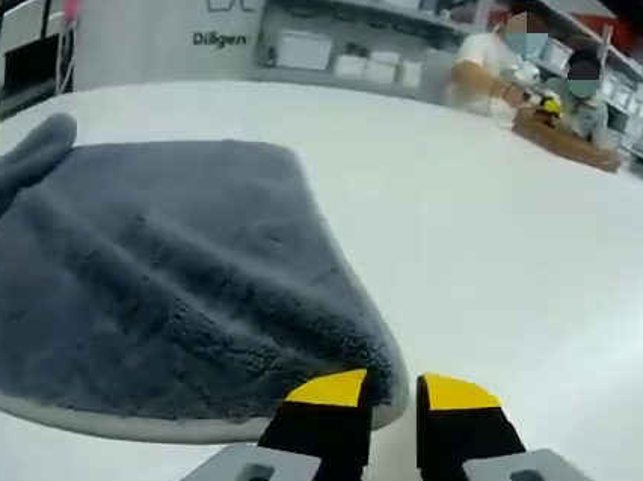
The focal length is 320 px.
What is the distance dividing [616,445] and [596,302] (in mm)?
130

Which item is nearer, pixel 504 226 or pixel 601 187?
pixel 504 226

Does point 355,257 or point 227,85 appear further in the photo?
point 227,85

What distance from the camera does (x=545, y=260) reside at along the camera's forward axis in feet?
0.714

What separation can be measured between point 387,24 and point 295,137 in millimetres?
2546

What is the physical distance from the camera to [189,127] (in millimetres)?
409

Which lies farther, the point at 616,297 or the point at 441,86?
the point at 441,86

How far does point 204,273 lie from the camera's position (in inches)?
6.09

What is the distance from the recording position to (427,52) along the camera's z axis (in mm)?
1347

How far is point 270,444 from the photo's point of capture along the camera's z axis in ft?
0.232

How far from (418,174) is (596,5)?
4596 millimetres

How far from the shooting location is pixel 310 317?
134 millimetres

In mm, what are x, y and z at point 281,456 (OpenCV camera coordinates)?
(-13, 53, 67)

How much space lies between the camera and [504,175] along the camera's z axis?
15.80 inches

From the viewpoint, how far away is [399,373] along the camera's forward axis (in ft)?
0.386

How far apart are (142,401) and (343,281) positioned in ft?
0.370

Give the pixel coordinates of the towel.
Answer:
(139, 275)

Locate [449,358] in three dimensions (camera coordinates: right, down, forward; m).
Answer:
(0.058, 0.056, 0.134)
